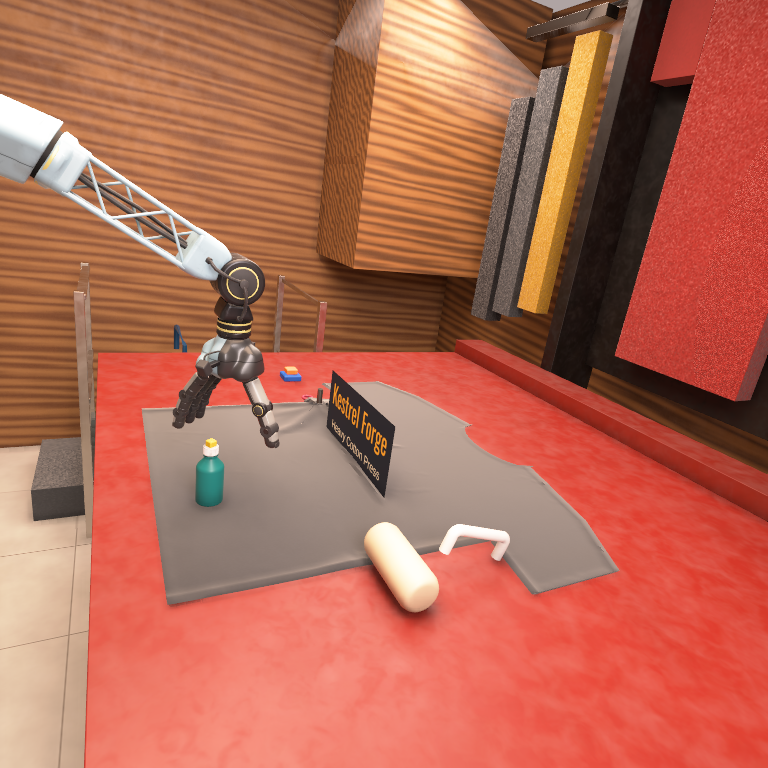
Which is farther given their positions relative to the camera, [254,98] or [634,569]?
[254,98]

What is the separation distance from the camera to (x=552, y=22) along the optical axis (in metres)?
2.087

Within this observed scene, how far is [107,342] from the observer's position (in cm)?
259.7

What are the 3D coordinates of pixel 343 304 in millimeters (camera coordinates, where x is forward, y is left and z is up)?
(3079, 235, 462)

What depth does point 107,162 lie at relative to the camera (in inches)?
92.24

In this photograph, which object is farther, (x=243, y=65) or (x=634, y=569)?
(x=243, y=65)

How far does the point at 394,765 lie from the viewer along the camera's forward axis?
600 millimetres

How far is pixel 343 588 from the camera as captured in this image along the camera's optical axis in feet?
2.821

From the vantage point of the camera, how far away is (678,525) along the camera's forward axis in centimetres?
120.1

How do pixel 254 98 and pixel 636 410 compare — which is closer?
pixel 636 410

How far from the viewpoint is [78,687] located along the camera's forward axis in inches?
57.10

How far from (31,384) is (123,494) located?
190.7 cm

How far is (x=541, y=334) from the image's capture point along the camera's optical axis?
8.584 feet

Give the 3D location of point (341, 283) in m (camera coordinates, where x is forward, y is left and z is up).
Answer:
(3.028, 0.243, 0.574)

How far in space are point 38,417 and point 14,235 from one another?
2.817 feet

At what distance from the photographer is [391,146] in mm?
2337

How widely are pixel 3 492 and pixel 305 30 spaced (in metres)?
2.469

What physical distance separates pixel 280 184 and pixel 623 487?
217.6 centimetres

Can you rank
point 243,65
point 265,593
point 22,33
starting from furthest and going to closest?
point 243,65
point 22,33
point 265,593

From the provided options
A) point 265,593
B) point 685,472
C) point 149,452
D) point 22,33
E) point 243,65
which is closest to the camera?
point 265,593

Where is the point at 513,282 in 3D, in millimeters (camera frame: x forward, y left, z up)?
(2345, -573, 449)

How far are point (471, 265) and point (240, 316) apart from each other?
2.022 metres

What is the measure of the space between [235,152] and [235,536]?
2170 millimetres
